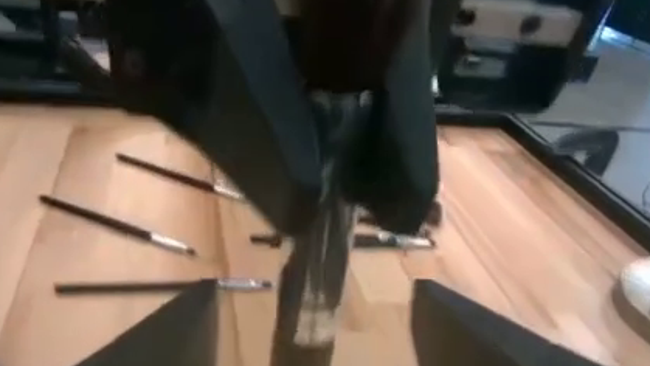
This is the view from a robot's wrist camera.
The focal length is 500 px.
**Compare the depth of the surface at 377,281 and the surface at 312,219; which is closer to the camera?**
The surface at 312,219.

**Compare the depth of the surface at 598,11 and the surface at 540,359; which is closer to the camera?**
The surface at 540,359.

**Compare the depth of the surface at 193,134 and the surface at 363,324; which is closer to the camera?**
The surface at 193,134.

**For this image, is the surface at 295,334 less than 20 cm away from the camera? (Y/N)**
Y.

**dist the surface at 540,359 to the surface at 363,324? Use centimeters.**
26.8 cm.

**Any idea how far the surface at 193,134 is from the surface at 377,281? Use centimeters.**
29.1 cm.

